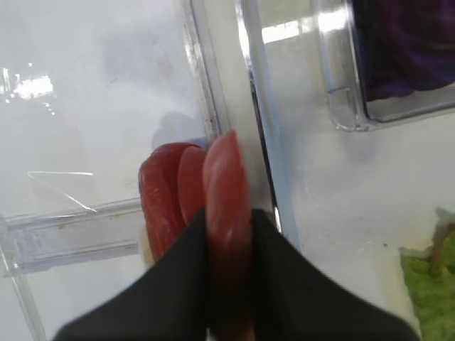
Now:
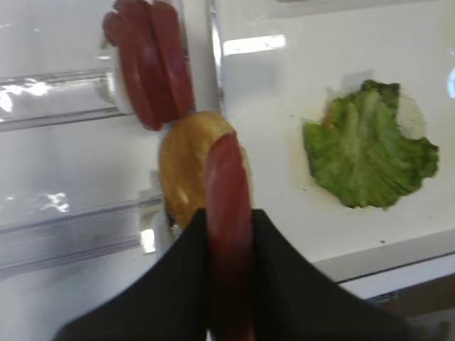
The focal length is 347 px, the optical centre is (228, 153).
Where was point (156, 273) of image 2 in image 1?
on the gripper
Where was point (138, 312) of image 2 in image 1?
on the gripper
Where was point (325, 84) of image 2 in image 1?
[436, 204]
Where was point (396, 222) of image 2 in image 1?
out of view
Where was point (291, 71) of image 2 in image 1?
[383, 191]
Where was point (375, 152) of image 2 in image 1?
out of view
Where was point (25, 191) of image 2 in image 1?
hidden
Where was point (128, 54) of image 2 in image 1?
[156, 238]
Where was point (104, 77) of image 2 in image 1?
hidden
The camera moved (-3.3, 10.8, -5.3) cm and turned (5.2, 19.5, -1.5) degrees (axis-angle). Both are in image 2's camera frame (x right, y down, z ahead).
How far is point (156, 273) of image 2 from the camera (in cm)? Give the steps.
In image 1: it moves with the camera, so can't triangulate
Depth by eye ≈ 7.8 cm
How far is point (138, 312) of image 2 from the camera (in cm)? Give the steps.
In image 1: it moves with the camera, so can't triangulate
Depth by eye ≈ 6.1 cm
